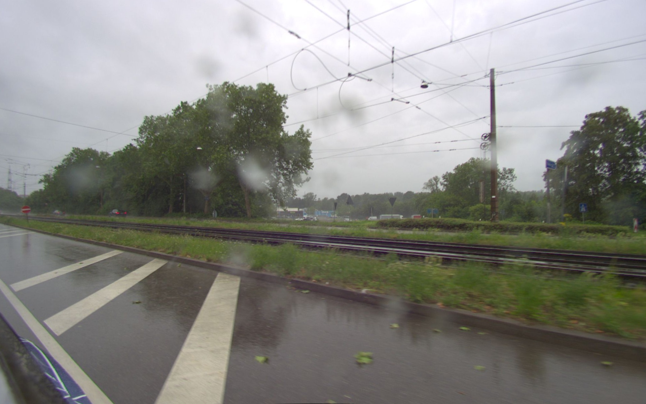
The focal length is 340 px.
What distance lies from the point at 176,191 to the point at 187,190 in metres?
2.44

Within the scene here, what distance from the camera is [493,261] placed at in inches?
324

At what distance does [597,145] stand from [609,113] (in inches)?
132

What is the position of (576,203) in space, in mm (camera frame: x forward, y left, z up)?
(34585, -26615, -242)

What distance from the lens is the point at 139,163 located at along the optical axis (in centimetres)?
5933

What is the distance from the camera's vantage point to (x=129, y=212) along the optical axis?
71.6 metres

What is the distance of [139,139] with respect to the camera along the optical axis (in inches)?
2382

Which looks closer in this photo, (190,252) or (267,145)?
(190,252)

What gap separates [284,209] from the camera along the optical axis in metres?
51.6

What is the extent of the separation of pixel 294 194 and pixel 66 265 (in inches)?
1657

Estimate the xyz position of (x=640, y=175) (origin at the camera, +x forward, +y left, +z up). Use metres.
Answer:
(30.86, -29.66, 2.28)

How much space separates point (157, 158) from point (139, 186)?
1018cm

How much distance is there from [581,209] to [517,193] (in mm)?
34956

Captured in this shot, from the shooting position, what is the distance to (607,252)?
966 centimetres

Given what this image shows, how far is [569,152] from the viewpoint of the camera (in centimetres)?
3523

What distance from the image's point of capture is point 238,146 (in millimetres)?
47818

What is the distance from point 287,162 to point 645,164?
38459mm

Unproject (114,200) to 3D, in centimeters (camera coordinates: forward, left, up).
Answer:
(7750, 4709, 3)

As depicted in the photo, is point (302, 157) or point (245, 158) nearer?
point (302, 157)

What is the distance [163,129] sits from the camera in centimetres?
5860

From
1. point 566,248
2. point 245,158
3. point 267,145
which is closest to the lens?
point 566,248

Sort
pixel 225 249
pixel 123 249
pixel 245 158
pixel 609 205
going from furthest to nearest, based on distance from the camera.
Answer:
pixel 245 158 → pixel 609 205 → pixel 123 249 → pixel 225 249

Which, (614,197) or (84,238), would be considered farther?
(614,197)
